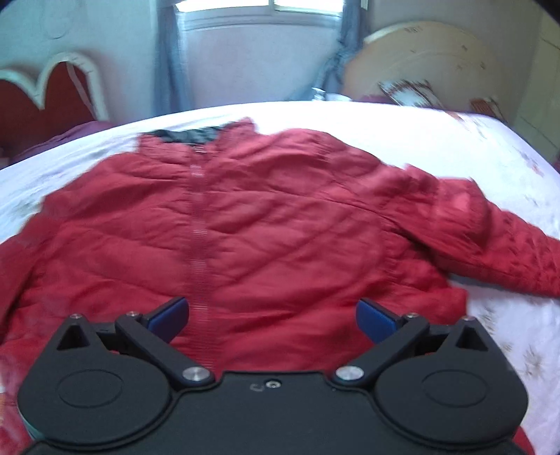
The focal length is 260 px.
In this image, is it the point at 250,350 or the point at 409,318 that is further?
the point at 250,350

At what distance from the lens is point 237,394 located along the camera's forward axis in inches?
2.13

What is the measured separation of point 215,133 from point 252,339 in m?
0.305

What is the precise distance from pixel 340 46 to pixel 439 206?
119.9cm

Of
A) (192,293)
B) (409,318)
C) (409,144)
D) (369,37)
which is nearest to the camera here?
(409,318)

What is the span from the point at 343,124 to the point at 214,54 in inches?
36.73

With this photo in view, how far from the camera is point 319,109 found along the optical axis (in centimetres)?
48.1

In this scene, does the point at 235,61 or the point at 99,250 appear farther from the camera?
the point at 235,61

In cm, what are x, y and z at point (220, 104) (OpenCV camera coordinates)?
(-26.8, -67.0, 117.1)

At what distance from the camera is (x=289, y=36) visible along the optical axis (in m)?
0.973

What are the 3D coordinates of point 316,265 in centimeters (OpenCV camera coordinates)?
(3.2, 2.0, 19.8)

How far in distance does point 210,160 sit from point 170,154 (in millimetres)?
58

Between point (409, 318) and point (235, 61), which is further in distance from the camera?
point (235, 61)

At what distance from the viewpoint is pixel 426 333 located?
0.082m

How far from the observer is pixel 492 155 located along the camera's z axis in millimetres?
424

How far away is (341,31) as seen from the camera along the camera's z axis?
92.8cm

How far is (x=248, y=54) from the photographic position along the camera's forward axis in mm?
1007

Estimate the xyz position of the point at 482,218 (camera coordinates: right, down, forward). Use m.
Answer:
(0.230, -0.023, 0.222)

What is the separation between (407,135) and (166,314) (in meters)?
0.494

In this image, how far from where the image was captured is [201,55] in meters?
0.961

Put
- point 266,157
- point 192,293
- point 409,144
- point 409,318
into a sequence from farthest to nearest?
point 409,144, point 266,157, point 192,293, point 409,318

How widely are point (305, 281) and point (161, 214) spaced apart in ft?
0.474

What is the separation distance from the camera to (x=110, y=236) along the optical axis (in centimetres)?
21.4
